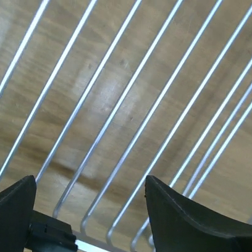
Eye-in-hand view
How far do the arm's fingertips sit from the black clip at pixel (51, 242)?
(1) 0.9 in
(2) 1.6 in

2

